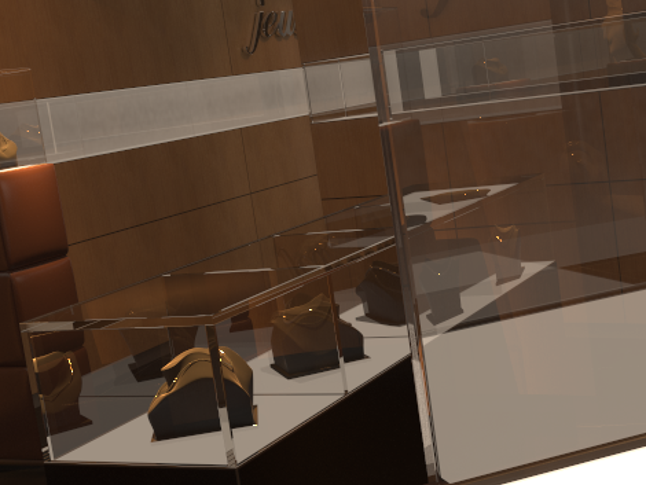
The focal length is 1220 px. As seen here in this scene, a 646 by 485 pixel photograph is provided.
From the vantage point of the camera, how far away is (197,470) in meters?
2.97

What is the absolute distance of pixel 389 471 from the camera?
3.61m

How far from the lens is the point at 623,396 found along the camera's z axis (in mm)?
448

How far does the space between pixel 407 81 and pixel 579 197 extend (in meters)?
0.17

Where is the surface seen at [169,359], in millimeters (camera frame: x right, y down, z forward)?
(-369, 282, 2956)

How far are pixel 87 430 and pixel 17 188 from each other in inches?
127

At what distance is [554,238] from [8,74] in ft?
19.7

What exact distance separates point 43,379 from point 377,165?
16.1 ft

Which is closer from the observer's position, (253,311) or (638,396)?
(638,396)

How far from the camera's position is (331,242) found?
3830mm

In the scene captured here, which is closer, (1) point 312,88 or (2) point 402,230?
(2) point 402,230

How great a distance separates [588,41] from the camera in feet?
1.40

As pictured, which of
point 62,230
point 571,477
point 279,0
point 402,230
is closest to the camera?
point 571,477

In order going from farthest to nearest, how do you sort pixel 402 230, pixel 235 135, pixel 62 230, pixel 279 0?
pixel 279 0 → pixel 235 135 → pixel 62 230 → pixel 402 230

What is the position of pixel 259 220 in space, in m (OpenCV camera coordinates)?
(-0.50, -0.17, 9.60)

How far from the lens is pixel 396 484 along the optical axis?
3.64 m

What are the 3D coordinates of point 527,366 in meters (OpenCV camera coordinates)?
(0.09, 0.05, 0.52)

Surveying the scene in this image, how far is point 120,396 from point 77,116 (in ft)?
16.5

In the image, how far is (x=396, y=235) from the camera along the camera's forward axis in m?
0.65

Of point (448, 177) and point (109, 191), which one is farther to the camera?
point (109, 191)

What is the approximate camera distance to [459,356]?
0.60 m

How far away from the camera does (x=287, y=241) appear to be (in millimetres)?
4021

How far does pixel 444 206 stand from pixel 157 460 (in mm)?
2560
